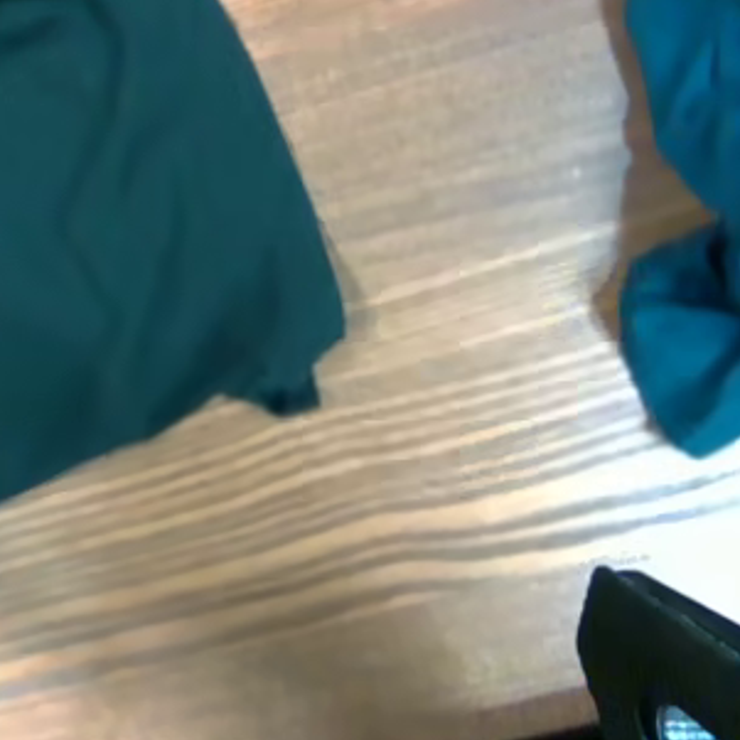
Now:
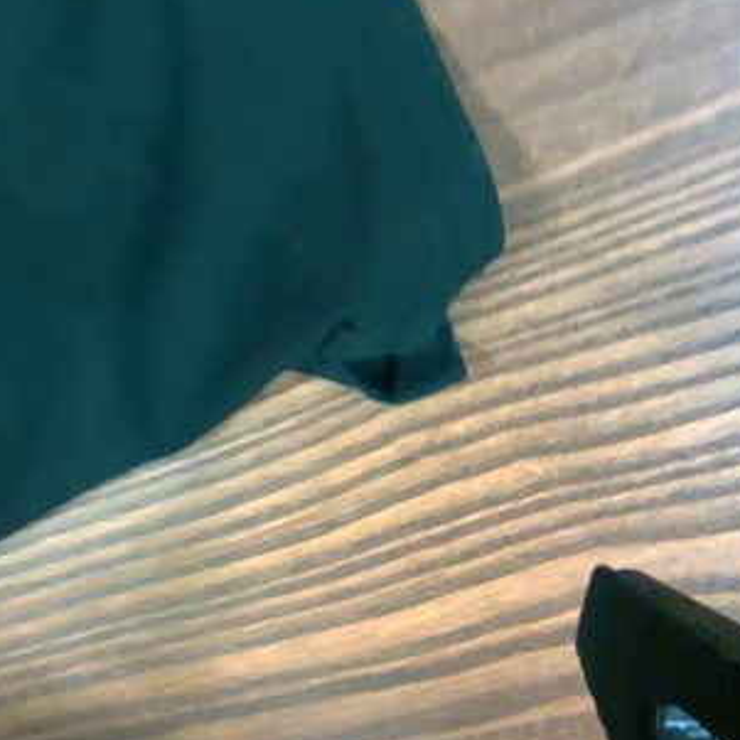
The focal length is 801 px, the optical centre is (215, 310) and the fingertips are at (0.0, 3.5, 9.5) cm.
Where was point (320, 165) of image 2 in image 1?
[250, 280]
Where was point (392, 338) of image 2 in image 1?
[283, 380]
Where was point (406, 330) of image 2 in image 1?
[291, 376]
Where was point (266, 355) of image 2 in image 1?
[213, 381]
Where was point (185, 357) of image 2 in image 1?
[158, 382]
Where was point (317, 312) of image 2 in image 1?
[242, 362]
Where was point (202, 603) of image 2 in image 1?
[146, 545]
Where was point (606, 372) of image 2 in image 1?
[396, 410]
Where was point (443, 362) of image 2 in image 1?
[309, 397]
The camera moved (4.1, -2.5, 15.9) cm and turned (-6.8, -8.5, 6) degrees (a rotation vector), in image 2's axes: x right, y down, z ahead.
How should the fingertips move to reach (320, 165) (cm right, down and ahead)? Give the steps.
Match in image 1: (250, 280)
Lens distortion: small
Without the rotation = (250, 280) rotated by (6.8, 8.5, -6) degrees = (363, 173)
Disparity in x = 363 - 320 = 43 px
Pixels from centre = 363 - 215 = 148 px
Depth = (focal length * move right - pixels from centre * move ahead) / disparity = (801 * 4.1 - 148 * 15.9) / 43 = (3284.1 - 2353.2) / 43 = 930.9 / 43 = 21.6 cm
Right of the camera = (x - centre x) * depth / focal length = (320 - 215) * 21.6 / 801 = 2.8 cm
Down from the camera = (y - centre y) * depth / focal length = (165 - 310) * 21.6 / 801 = -3.9 cm
Offset = (right, down, depth) - fingertips = (2.8, -3.9, 21.6) - (0.0, 3.5, 9.5) = (2.8, -7.4, 12.1) cm
Between the fingers? no
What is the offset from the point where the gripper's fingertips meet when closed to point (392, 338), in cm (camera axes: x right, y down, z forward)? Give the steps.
Match in image 1: (283, 380)
Lens distortion: small
Without the rotation = (283, 380) rotated by (6.8, 8.5, -6) degrees = (407, 271)
Disparity in y = 271 - 338 = -67 px
Pixels from centre = 271 - 310 = -39 px
Depth = (focal length * move down - pixels from centre * move ahead) / disparity = (801 * (-2.5) - (-39) * 15.9) / (-67) = (-2002.5 - (-620.1)) / (-67) = -1382.4 / (-67) = 20.6 cm
Right of the camera = (x - centre x) * depth / focal length = (392 - 215) * 20.6 / 801 = 4.6 cm
Down from the camera = (y - centre y) * depth / focal length = (338 - 310) * 20.6 / 801 = 0.7 cm
Offset = (right, down, depth) - fingertips = (4.6, 0.7, 20.6) - (0.0, 3.5, 9.5) = (4.6, -2.8, 11.1) cm
Between the fingers? no
